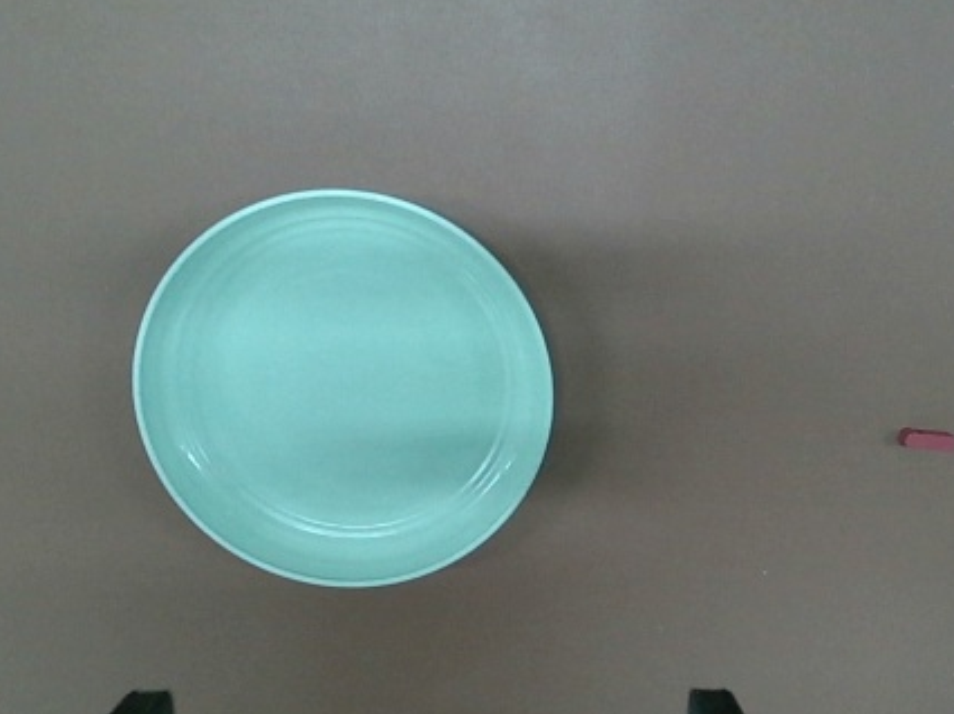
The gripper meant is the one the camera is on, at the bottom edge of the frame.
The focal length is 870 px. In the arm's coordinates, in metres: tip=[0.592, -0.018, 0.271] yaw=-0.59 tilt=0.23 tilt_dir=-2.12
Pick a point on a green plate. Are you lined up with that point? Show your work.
Green plate: at (343, 370)
Where the gripper would land: (460, 330)
Gap right in the image ≈ -0.059 m
Gap up in the image ≈ -0.019 m
Image right, in the arm's axes = (cos(yaw), sin(yaw)) = (cos(-0.59), sin(-0.59)) = (0.831, -0.556)
Image up, in the arm's axes = (-sin(yaw), cos(yaw)) = (0.556, 0.831)
Move = gap right × image right + gap up × image up = -0.059 × (0.831, -0.556) + (-0.019) × (0.556, 0.831) = (-0.060, 0.017) m
Goal = tip + move = (0.592, -0.018) + (-0.060, 0.017) = (0.532, -0.001) m
Length of the move = √((-0.060)² + 0.017²) = 0.062 m
Lined up (within 0.02 m)? 0.062 ≥ 0.02, so no
